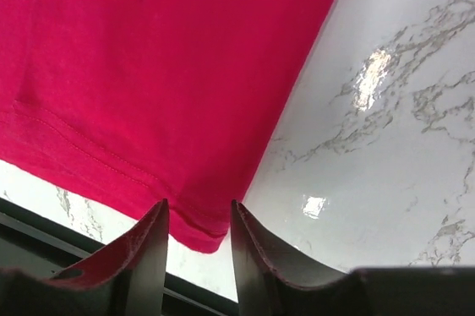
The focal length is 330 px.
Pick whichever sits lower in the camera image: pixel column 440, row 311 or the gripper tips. Pixel column 440, row 311 is lower in the camera image.
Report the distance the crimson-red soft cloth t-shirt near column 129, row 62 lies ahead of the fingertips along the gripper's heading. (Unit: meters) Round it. Approx. 0.05 meters.
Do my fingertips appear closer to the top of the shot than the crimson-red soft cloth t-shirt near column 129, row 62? No.
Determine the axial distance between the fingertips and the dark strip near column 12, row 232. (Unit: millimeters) 39 millimeters more.
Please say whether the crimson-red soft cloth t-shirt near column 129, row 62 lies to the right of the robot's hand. no
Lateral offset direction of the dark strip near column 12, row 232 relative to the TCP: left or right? left
